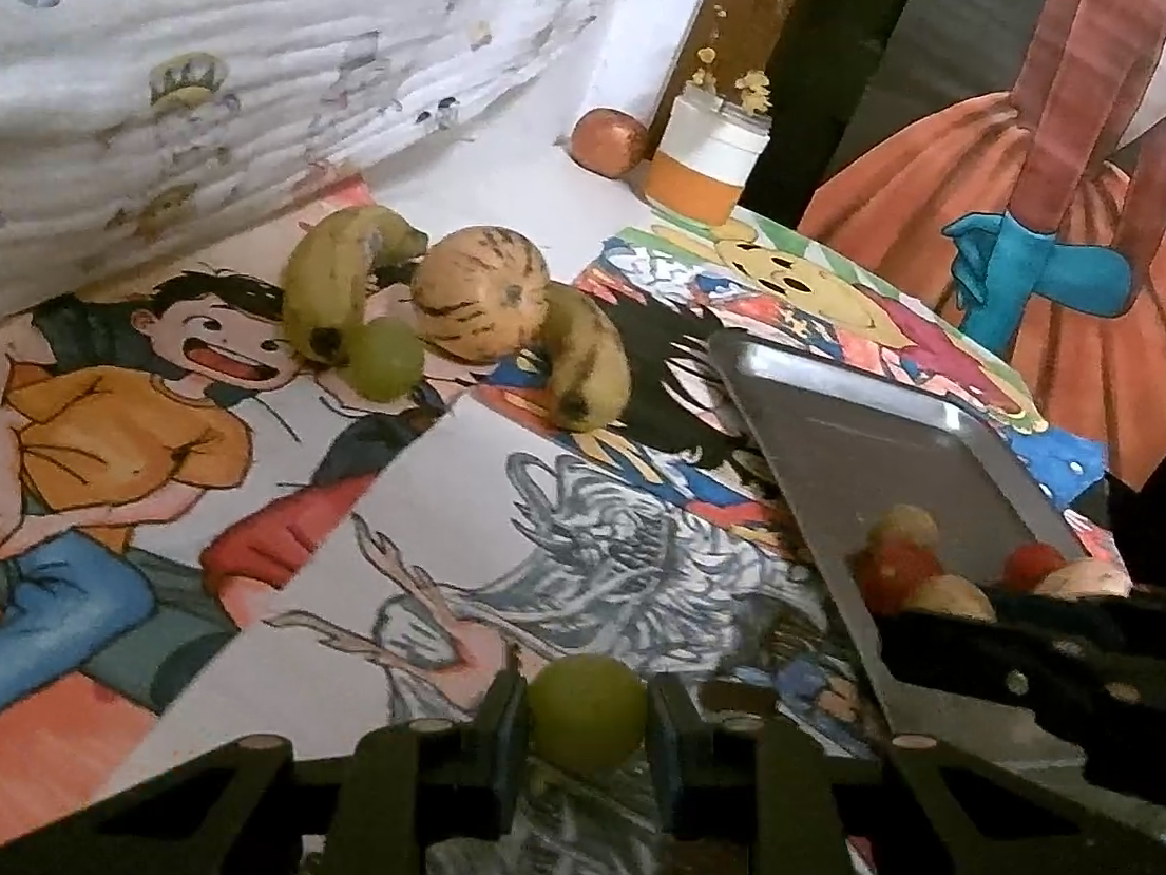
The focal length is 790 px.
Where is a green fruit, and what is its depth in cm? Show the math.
Pixel: (587, 702)
Edge pixels: (583, 654), (594, 772)
Span in the image = sqrt((594 - 583)^2 + (772 - 654)^2) = 119 px
Real span ≈ 2.3 cm
Depth = focal length * real span / span in the image = 790 * 2.3 / 119 = 15.3 cm
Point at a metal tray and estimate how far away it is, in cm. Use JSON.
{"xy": [851, 444], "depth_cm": 37.1}
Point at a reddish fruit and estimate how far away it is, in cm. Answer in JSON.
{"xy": [1027, 564], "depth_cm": 30.5}
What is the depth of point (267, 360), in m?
0.252
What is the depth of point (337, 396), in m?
0.250
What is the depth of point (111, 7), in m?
0.149
